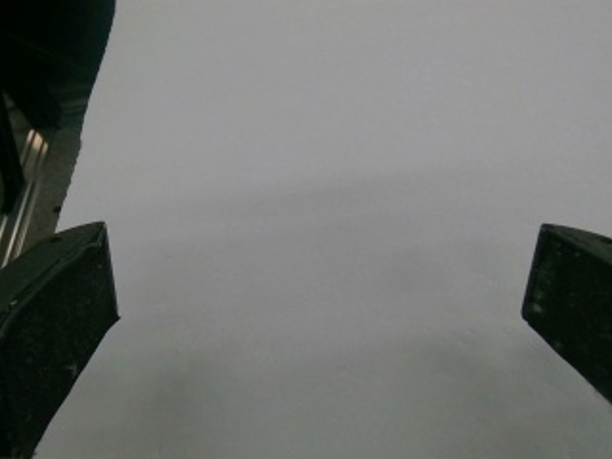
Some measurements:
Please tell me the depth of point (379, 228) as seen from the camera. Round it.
6 inches
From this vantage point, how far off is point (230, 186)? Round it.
7 inches
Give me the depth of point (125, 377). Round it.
5 inches
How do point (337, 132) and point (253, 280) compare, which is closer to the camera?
point (253, 280)
